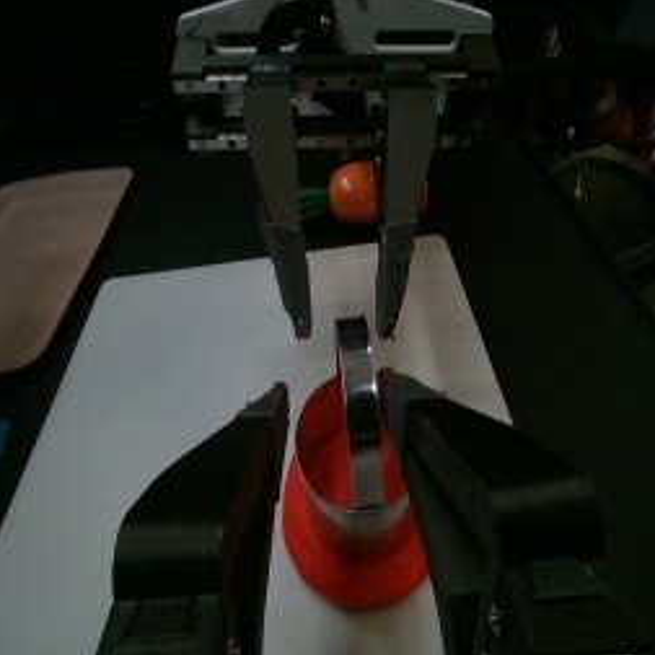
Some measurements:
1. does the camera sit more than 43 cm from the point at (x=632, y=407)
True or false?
false
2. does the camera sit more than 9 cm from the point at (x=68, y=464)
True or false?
true
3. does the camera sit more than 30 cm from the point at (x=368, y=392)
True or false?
false
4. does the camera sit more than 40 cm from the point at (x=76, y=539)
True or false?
false
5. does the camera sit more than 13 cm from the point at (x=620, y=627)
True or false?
false
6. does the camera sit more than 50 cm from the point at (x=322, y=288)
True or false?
false
